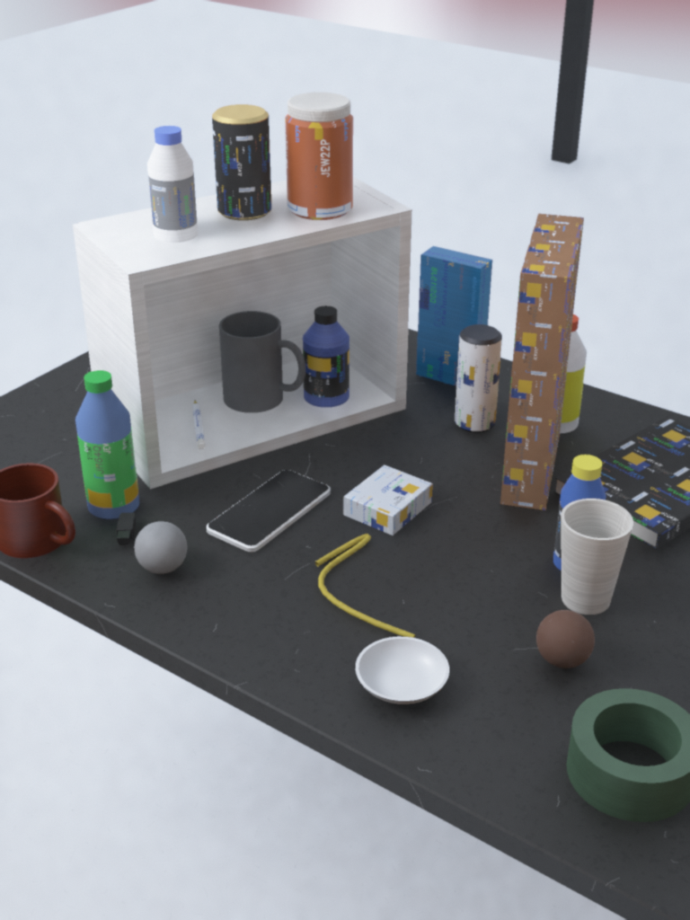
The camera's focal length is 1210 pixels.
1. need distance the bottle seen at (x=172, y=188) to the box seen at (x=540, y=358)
Close to 45 cm.
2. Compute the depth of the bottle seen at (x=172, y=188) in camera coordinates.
About 135 cm.
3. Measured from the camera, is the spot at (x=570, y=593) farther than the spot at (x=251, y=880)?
Nope.
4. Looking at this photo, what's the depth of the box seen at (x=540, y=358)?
Approximately 133 cm.
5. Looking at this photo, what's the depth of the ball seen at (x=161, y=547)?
Its depth is about 129 cm.
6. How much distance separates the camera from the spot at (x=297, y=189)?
It's roughly 143 cm from the lens.
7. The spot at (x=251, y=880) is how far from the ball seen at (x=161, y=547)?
Just about 78 cm.
